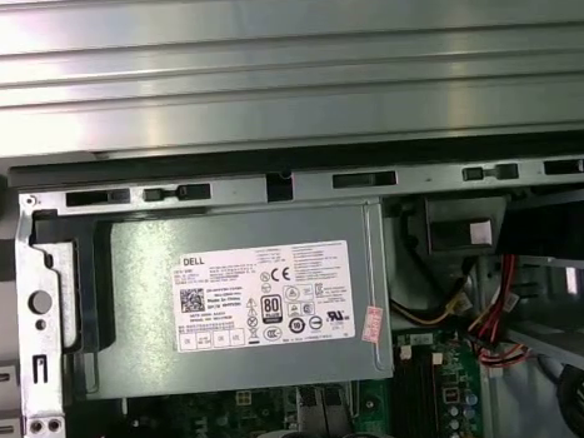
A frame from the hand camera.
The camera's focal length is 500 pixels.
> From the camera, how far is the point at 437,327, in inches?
13.7 inches
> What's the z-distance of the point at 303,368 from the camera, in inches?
8.4 inches
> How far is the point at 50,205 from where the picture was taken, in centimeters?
20.4 centimeters
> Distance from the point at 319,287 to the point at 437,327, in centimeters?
16.6 centimeters
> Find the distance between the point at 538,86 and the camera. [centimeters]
38.8 centimeters
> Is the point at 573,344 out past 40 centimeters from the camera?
no
